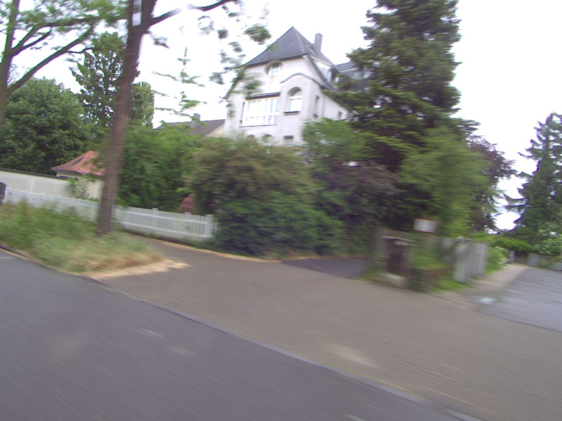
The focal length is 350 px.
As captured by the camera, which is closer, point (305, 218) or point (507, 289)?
point (305, 218)

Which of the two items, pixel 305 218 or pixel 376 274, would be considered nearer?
pixel 376 274

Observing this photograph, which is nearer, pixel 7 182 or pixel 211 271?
pixel 211 271

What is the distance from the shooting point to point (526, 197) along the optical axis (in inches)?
1601

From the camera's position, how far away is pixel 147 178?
1317cm

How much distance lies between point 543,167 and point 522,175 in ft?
7.55

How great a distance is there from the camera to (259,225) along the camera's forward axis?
10.1 metres

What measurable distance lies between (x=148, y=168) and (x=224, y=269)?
6319 mm

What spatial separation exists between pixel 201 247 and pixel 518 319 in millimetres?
8188

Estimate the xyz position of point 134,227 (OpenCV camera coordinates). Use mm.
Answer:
(-5424, 617, 12655)

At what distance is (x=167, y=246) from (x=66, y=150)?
3048cm

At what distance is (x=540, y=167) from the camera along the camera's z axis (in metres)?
40.2

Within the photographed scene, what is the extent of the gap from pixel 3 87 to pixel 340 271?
12.6 meters

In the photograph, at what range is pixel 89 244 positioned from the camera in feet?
24.7

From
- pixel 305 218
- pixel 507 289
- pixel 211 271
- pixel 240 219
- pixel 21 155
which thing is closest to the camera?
pixel 211 271

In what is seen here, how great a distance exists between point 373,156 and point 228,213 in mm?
9139

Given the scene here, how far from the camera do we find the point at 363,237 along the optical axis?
1550 cm

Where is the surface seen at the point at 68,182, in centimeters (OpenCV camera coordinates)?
(-1478, -189, 2378)

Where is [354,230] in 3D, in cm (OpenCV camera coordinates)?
(314, 83, 1489)

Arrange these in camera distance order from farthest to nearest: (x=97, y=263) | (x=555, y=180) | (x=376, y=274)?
1. (x=555, y=180)
2. (x=376, y=274)
3. (x=97, y=263)

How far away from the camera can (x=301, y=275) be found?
8.43 meters

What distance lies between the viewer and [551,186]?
3968 cm

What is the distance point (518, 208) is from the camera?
41429mm
